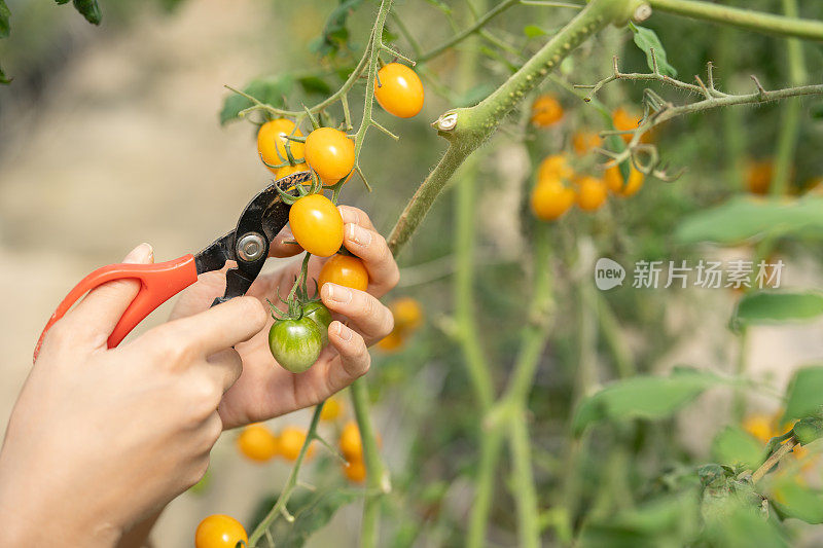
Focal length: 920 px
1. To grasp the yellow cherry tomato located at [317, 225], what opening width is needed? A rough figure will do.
1 inch
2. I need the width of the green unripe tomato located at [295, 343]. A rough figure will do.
1 inch
